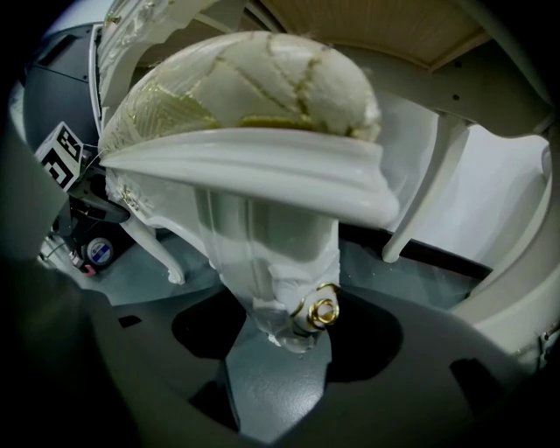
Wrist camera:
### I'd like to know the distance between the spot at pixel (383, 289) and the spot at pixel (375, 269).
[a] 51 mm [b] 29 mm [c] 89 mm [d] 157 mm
c

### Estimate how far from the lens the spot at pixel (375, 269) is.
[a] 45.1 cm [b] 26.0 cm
a

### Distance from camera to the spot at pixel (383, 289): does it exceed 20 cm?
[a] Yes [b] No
a

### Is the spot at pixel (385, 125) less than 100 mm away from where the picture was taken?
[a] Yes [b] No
b

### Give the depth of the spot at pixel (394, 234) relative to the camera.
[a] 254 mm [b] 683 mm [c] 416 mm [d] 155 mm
c

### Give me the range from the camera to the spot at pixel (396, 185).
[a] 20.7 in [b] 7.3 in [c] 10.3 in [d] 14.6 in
d

